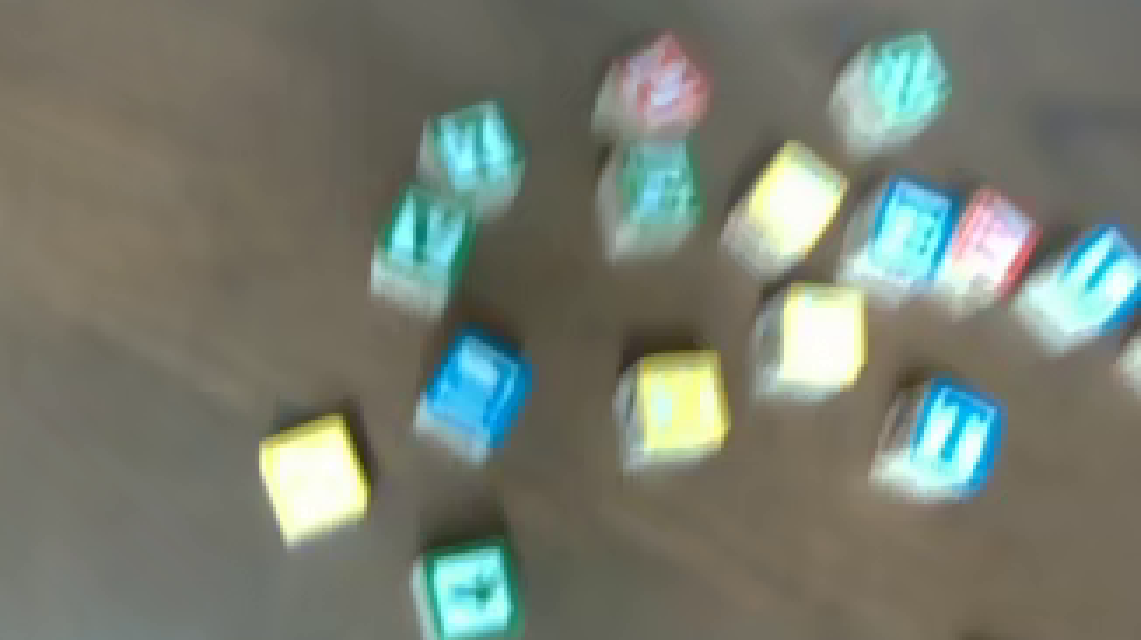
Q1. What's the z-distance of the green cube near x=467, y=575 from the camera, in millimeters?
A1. 385 millimeters.

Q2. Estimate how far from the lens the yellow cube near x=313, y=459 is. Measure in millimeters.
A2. 387 millimeters.

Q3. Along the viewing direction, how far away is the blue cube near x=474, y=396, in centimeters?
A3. 40.3 centimeters.

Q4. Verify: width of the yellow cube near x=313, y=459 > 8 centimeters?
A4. Nope.

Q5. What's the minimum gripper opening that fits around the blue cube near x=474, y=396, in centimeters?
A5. 3.2 centimeters.

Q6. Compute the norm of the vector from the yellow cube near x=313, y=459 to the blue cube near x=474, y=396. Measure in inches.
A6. 2.4 inches.

